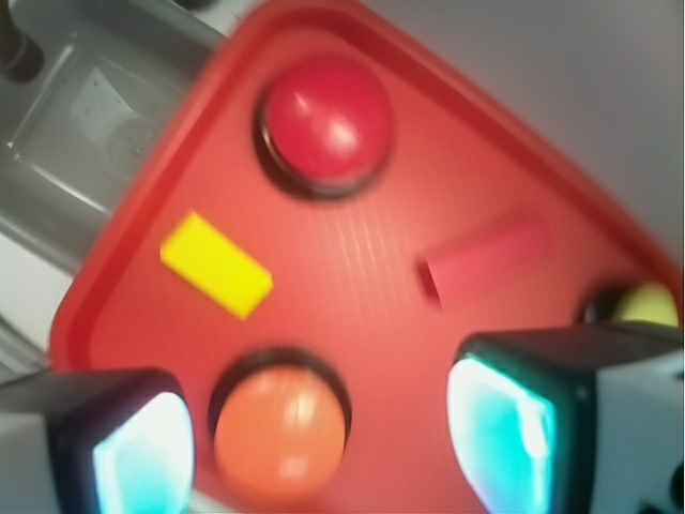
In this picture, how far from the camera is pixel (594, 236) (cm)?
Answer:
Pixel (594, 236) sits about 24.5 cm away.
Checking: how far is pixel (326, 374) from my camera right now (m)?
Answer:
0.222 m from the camera.
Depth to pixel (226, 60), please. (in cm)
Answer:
It's about 20.1 cm away.
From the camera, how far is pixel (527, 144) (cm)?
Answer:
22.7 cm or so.
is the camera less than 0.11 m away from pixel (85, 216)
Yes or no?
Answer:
no
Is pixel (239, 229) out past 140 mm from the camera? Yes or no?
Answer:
yes
